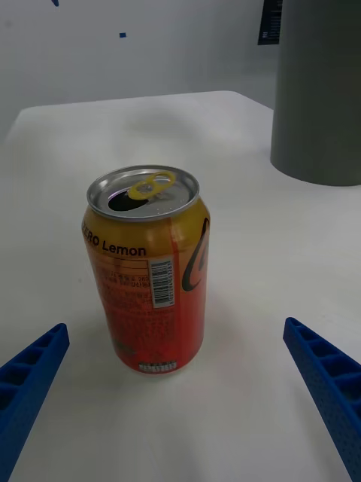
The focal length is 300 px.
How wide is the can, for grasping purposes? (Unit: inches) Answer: 2.3 inches
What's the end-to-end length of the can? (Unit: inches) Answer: 5.0 inches
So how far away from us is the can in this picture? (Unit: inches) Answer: 5.0 inches
